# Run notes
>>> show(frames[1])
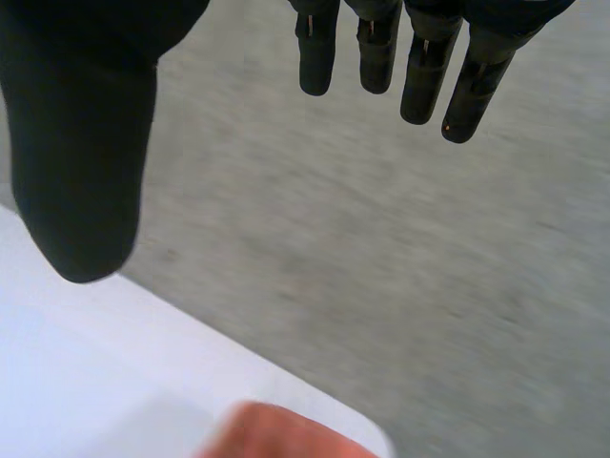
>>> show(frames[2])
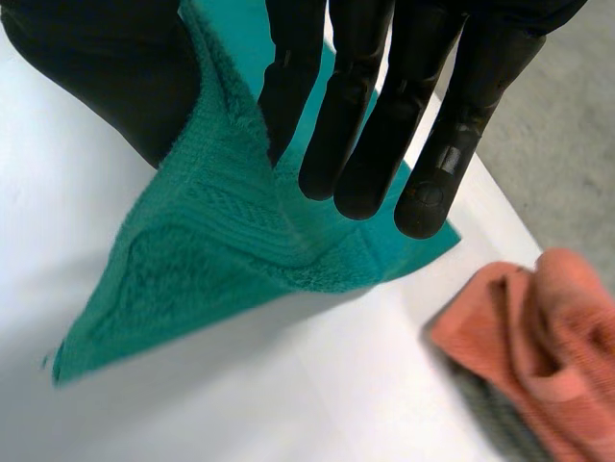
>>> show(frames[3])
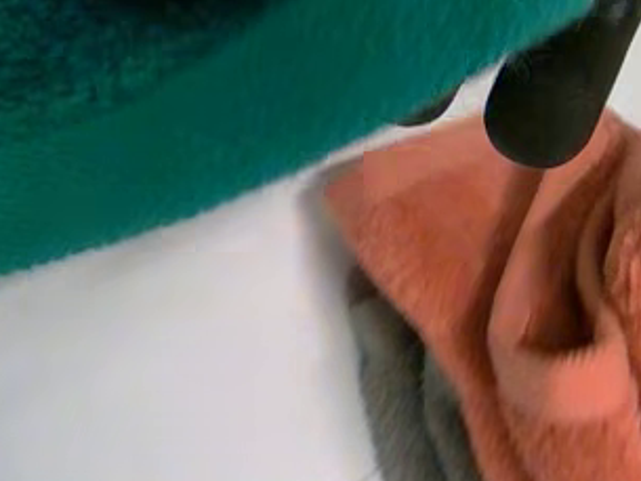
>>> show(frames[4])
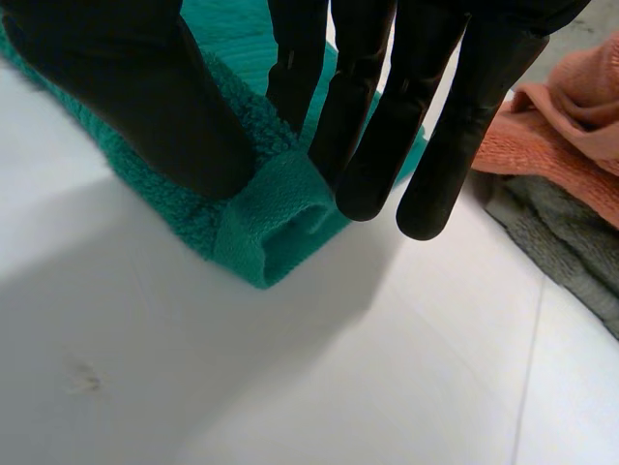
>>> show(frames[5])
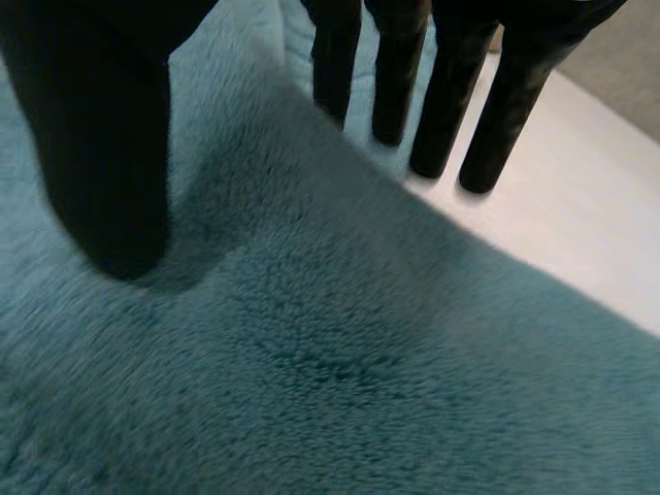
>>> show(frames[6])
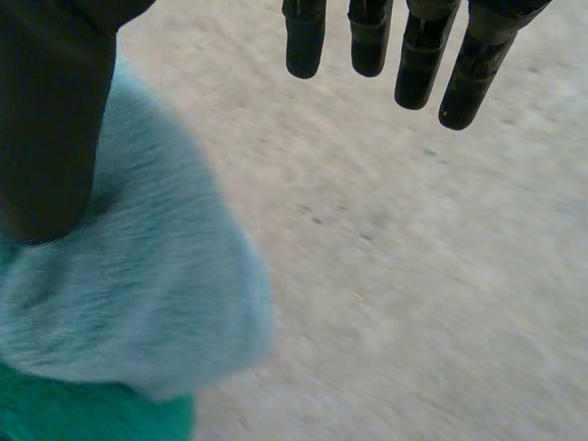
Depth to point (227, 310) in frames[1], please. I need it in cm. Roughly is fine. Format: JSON {"estimate_cm": 61}
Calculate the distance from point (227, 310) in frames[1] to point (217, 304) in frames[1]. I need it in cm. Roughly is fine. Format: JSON {"estimate_cm": 2}
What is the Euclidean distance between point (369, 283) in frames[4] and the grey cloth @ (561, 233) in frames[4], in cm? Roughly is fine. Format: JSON {"estimate_cm": 15}
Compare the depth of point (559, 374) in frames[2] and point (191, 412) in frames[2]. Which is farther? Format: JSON {"estimate": "point (559, 374) in frames[2]"}
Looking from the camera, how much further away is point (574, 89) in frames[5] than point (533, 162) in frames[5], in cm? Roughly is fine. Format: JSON {"estimate_cm": 22}
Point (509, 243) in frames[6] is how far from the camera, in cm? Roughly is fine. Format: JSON {"estimate_cm": 55}
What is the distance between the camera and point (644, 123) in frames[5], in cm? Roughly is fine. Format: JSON {"estimate_cm": 52}
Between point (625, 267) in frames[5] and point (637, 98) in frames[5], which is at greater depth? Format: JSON {"estimate": "point (637, 98) in frames[5]"}
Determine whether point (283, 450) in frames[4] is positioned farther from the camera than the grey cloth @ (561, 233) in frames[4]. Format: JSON {"estimate": false}
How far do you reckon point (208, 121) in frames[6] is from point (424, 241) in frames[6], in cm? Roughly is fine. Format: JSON {"estimate_cm": 35}
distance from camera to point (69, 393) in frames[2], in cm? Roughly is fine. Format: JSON {"estimate_cm": 16}
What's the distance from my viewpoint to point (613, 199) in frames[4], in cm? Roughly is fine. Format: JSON {"estimate_cm": 19}
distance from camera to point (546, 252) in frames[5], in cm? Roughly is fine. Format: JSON {"estimate_cm": 25}
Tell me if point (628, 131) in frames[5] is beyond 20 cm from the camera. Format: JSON {"estimate": true}
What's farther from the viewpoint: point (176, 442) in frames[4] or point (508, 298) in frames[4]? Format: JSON {"estimate": "point (508, 298) in frames[4]"}
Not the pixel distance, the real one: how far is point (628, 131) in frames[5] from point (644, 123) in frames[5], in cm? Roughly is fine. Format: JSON {"estimate_cm": 4}
